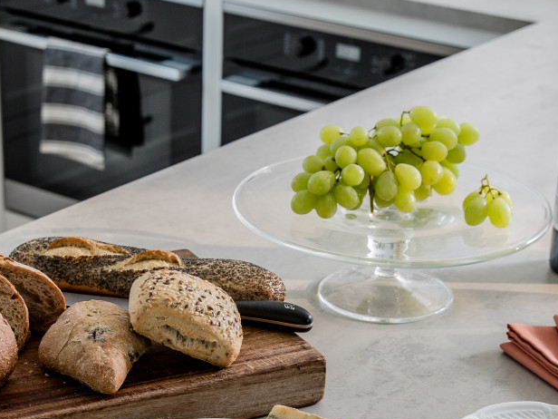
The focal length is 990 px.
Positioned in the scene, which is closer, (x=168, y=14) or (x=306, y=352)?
(x=306, y=352)

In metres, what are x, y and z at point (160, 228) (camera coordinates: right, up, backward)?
(-0.14, -0.02, -1.20)

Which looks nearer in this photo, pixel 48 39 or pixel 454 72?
pixel 454 72

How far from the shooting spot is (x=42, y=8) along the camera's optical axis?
2.72 m

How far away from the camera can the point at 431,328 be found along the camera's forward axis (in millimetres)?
1024

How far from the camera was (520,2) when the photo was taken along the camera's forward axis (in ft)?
7.05

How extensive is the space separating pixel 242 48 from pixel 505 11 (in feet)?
2.12

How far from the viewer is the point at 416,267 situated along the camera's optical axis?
3.11 feet

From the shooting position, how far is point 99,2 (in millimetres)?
2602

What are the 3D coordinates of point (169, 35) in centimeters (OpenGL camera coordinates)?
(-28, 44, -252)

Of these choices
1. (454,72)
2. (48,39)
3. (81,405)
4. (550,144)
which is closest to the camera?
(81,405)

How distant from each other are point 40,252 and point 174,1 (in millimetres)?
1561

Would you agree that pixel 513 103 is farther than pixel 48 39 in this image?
No

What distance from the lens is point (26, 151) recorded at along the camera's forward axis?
291 centimetres

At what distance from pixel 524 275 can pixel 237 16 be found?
1409 mm

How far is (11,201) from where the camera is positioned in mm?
3011

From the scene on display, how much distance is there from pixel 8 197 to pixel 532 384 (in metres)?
2.34

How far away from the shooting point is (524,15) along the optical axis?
206 cm

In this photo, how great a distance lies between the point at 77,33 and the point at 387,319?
1.88 metres

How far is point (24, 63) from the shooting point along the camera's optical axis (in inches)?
110

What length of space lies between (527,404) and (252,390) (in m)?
0.23

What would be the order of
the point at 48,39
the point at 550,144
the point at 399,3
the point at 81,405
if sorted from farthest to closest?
the point at 48,39
the point at 399,3
the point at 550,144
the point at 81,405

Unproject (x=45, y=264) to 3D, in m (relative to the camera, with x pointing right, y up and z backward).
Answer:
(-0.24, -0.06, -1.00)
